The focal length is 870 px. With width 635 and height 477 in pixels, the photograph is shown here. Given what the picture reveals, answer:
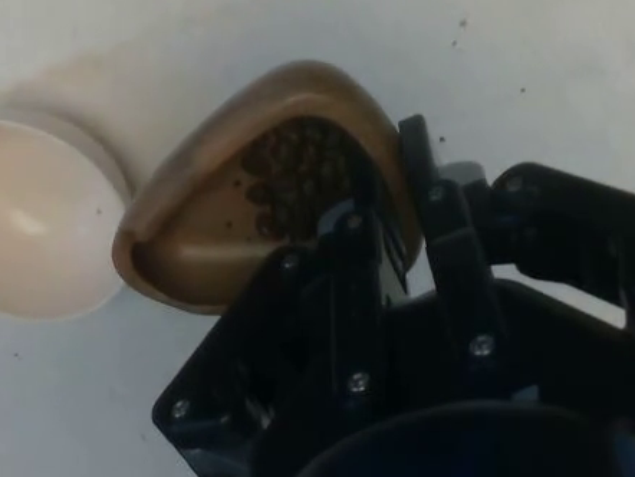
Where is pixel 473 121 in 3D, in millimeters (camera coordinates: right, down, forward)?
(78, -59, 446)

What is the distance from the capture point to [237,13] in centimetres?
42.4

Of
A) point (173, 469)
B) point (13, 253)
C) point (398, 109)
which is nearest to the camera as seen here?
point (398, 109)

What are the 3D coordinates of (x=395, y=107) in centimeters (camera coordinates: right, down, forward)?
(3.9, -6.6, 44.5)

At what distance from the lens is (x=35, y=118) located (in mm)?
424

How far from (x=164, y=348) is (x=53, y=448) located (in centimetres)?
12.9

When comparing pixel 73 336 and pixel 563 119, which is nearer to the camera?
pixel 563 119

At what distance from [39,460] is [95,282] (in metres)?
0.202

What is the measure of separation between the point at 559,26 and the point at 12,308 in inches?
12.25

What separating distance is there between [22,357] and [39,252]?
10.1 centimetres

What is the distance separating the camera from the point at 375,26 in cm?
42.3

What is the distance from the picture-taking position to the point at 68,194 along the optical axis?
47.9cm

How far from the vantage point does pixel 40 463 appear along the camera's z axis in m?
0.607

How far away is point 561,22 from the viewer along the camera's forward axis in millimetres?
416

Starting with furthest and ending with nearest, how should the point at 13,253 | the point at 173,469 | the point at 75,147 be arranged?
the point at 173,469 → the point at 13,253 → the point at 75,147

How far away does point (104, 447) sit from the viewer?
1.952ft

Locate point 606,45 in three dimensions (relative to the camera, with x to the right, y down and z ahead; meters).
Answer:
(0.135, -0.090, 0.420)

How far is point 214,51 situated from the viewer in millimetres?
435

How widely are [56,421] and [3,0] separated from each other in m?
0.286

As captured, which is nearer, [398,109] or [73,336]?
[398,109]

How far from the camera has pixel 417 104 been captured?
0.443m

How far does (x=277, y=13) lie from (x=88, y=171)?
134mm

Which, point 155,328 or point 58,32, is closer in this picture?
point 58,32
